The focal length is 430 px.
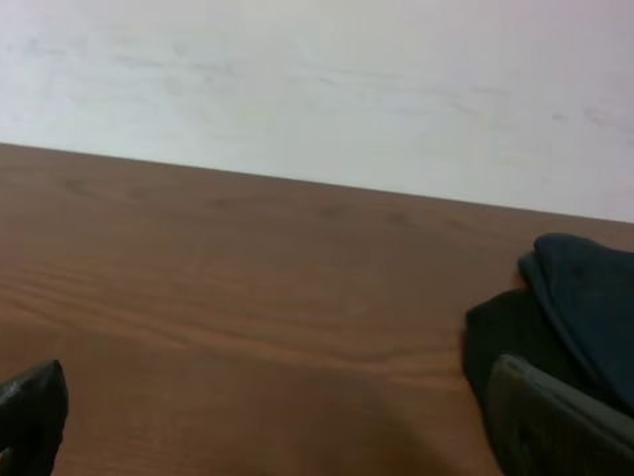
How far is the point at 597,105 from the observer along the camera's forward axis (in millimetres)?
551

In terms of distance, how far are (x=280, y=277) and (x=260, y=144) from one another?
0.793 ft

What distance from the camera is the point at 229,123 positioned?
1.874 ft

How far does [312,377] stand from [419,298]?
148 mm

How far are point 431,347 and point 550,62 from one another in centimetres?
38.4

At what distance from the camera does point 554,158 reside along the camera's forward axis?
1.914ft

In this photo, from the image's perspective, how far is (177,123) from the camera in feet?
1.882

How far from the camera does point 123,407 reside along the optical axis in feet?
0.880

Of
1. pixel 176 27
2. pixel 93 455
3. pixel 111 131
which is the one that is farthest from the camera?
pixel 111 131

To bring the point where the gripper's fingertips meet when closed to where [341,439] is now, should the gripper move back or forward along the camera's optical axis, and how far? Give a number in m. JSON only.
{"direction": "forward", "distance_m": 0.181}

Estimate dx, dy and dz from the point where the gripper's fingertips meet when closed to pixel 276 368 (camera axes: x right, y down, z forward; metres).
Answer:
(-0.021, 0.062, 0.223)

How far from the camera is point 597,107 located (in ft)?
1.813

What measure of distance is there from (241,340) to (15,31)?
522mm

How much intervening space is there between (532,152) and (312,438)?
1.572 feet

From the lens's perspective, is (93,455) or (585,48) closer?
(93,455)

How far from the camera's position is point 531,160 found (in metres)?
0.586

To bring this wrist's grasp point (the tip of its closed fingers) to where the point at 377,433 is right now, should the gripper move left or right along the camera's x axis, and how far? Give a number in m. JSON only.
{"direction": "right", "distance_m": 0.048}

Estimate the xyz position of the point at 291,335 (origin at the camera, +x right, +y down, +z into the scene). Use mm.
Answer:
(-22, 79, 349)

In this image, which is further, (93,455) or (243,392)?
(243,392)

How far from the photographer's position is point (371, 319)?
0.380 m

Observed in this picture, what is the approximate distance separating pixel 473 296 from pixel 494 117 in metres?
0.256

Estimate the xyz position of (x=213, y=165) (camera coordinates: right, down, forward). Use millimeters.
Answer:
(-150, -103, 603)

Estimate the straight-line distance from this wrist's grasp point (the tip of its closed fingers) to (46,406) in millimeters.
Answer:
47

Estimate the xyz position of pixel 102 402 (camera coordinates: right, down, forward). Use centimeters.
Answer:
(-14.1, 10.8, 26.8)

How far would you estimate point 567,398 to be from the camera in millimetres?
77

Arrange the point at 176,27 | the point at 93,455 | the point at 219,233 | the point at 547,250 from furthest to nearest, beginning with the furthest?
the point at 176,27, the point at 219,233, the point at 547,250, the point at 93,455

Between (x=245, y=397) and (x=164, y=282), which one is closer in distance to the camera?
(x=245, y=397)
